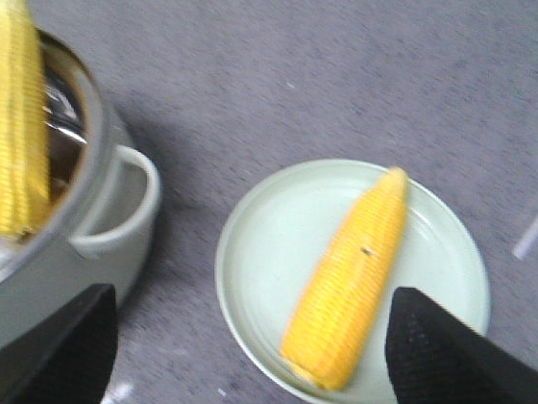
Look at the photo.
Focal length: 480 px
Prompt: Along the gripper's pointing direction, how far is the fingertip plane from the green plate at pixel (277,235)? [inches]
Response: ~10.1 in

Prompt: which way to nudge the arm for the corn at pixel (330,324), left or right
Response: Right

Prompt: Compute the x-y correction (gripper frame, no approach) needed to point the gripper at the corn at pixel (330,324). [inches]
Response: 2.0 in right, then 4.6 in down

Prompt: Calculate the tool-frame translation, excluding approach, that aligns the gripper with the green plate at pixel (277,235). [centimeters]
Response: 2.0 cm right, then 9.7 cm down

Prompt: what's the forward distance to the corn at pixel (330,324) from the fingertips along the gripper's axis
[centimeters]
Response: ~16.1 cm

